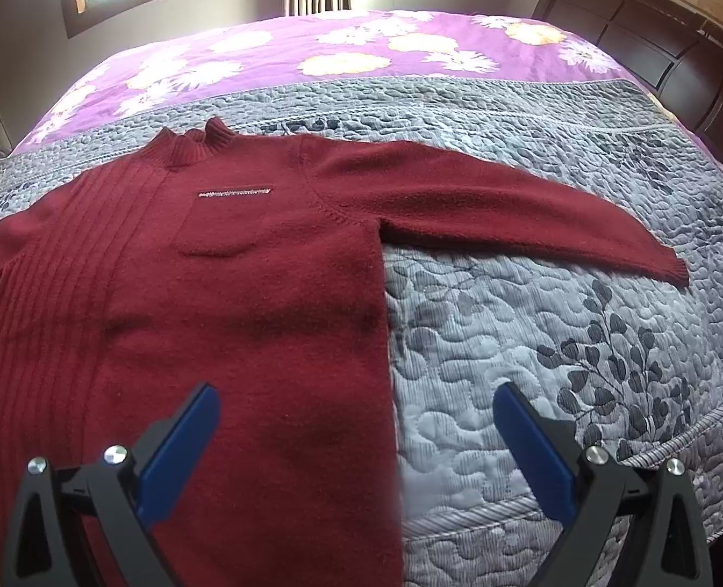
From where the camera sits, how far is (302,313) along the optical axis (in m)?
0.24

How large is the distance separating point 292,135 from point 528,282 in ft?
1.17

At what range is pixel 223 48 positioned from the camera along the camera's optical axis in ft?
2.40

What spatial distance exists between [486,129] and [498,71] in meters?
0.32

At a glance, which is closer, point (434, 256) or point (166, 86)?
point (434, 256)

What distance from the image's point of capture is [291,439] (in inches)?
7.68

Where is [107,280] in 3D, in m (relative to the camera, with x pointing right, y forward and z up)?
(-0.245, 0.249, 0.013)

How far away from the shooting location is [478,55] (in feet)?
2.04

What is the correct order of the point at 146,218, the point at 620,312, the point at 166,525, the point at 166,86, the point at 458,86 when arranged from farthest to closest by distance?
the point at 166,86
the point at 458,86
the point at 146,218
the point at 620,312
the point at 166,525

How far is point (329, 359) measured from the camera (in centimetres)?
22.8

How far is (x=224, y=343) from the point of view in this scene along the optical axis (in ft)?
0.77

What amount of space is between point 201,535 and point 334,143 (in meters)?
0.42

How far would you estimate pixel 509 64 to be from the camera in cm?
58.1

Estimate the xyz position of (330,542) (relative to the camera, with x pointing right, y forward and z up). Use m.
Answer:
(-0.019, 0.159, -0.152)

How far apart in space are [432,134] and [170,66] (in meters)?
0.84

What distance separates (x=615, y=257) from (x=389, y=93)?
410 millimetres

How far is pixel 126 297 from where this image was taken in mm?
241

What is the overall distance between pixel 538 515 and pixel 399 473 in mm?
105

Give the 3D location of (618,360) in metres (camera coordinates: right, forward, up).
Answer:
(0.214, 0.209, -0.055)

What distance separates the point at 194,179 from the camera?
352mm

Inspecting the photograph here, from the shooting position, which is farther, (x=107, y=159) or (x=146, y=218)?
(x=107, y=159)

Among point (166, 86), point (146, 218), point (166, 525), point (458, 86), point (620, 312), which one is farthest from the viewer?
point (166, 86)

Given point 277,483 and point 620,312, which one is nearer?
point 277,483
